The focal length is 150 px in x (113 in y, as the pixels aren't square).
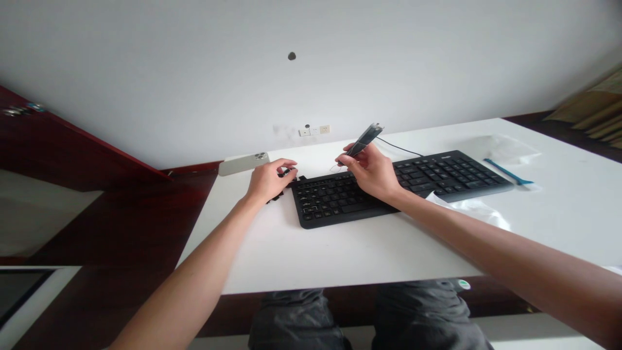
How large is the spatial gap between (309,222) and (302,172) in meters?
0.178

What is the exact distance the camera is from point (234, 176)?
0.453 m

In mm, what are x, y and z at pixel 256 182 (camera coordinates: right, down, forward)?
(-96, 22, 307)

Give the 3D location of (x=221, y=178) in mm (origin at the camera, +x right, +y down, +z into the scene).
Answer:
(-246, 18, 453)

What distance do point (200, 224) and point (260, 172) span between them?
0.220 metres

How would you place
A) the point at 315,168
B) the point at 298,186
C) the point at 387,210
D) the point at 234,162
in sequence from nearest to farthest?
the point at 387,210
the point at 298,186
the point at 315,168
the point at 234,162

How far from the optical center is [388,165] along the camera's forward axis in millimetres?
254

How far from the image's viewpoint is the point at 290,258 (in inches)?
10.13

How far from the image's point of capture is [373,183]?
0.251 m

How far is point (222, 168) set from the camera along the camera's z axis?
18.51 inches

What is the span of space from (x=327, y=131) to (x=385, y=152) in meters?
0.960

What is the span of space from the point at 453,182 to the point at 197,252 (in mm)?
499

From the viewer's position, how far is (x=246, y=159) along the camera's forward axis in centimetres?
48.0

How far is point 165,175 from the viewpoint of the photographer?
1.699 meters

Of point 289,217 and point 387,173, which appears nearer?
point 387,173

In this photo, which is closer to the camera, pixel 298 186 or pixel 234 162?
pixel 298 186

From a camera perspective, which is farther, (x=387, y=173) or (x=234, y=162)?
(x=234, y=162)

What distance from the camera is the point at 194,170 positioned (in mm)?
1710

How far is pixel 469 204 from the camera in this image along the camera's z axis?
0.283m

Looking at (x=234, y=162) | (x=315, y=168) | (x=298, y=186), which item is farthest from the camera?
(x=234, y=162)

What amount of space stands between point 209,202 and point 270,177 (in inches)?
8.58

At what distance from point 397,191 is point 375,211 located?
0.254 ft

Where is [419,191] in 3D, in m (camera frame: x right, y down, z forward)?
(0.239, 0.046, 0.307)
